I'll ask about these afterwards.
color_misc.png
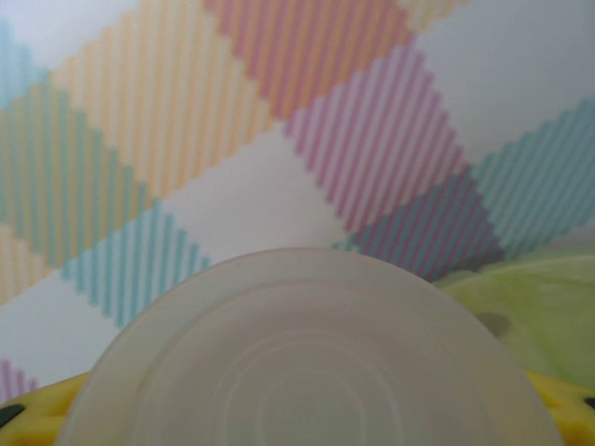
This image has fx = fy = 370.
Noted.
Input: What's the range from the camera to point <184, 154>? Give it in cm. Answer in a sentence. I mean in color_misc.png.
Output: Point <184, 154> appears at a camera distance of 21.3cm.
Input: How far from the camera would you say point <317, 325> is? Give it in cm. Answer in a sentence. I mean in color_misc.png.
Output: The depth of point <317, 325> is 6.6cm.
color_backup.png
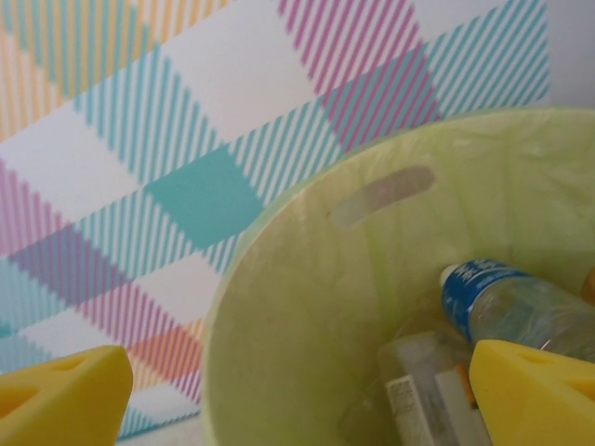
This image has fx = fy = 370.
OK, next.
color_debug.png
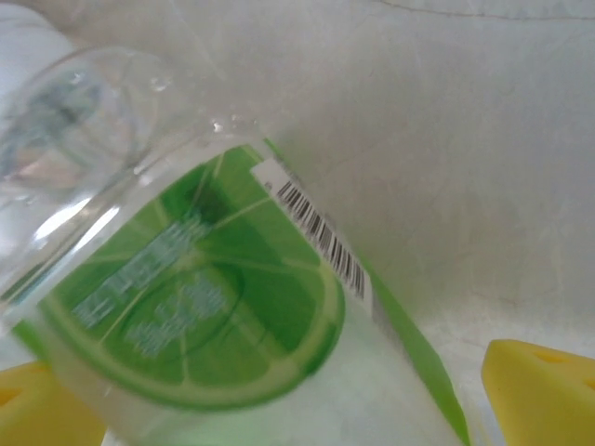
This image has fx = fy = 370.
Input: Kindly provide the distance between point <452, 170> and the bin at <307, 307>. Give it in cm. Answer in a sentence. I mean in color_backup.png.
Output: distance from point <452, 170> to the bin at <307, 307> is roughly 15.4cm
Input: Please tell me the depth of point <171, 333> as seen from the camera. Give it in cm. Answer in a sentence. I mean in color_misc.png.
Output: The range from the camera to point <171, 333> is 6.6cm.
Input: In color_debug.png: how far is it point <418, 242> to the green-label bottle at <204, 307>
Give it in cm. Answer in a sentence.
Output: The actual distance between point <418, 242> and the green-label bottle at <204, 307> is close to 6.9cm.
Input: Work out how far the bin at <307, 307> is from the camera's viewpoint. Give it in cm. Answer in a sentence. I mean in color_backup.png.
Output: The distance between the lens and the bin at <307, 307> is 29.4cm.
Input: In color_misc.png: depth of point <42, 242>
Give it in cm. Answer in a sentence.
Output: Relative to the camera, point <42, 242> sits at a depth of 23.0cm.
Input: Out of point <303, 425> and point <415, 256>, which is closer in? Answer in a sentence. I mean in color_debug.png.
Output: Of point <303, 425> and point <415, 256>, the one in front from the camera's view is point <303, 425>.
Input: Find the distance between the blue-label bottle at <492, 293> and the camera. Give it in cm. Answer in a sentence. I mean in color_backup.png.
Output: The camera is separated from the blue-label bottle at <492, 293> by 24.6cm.
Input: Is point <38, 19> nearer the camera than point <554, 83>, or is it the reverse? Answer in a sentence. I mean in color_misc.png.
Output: Between point <38, 19> and point <554, 83>, the one closer to the camera is point <38, 19>.
